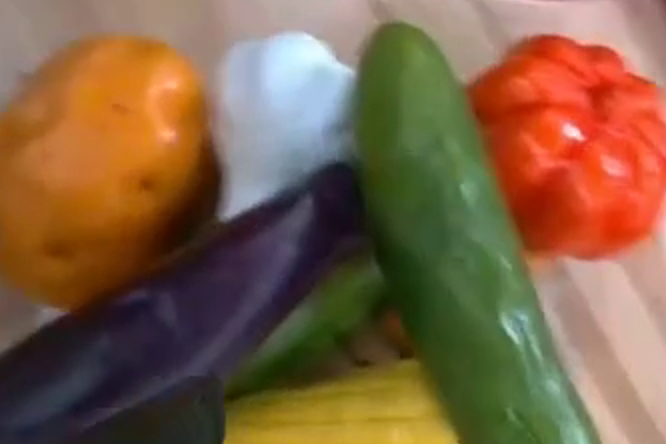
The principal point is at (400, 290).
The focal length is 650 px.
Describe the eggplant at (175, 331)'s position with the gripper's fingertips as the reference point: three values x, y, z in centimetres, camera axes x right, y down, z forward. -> (-7.4, -0.8, 6.6)
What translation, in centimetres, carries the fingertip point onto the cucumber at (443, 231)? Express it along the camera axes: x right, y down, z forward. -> (-0.2, -3.5, 7.0)
